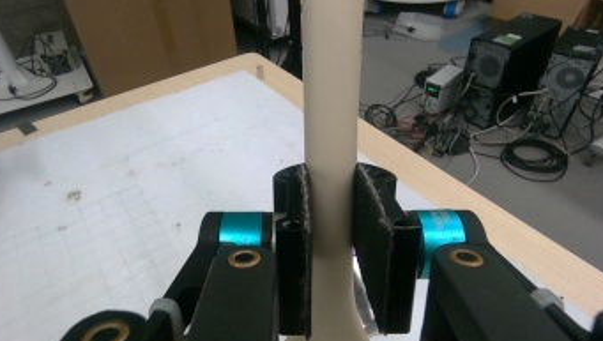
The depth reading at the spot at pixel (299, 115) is 23.3 inches.
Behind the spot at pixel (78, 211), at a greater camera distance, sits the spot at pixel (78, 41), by 69.9 inches.
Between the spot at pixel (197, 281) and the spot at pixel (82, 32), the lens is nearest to the spot at pixel (197, 281).
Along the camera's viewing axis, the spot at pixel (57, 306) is 13.8 inches out.
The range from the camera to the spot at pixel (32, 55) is 85.3 inches.
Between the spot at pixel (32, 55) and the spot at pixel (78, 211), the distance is 88.6 inches.
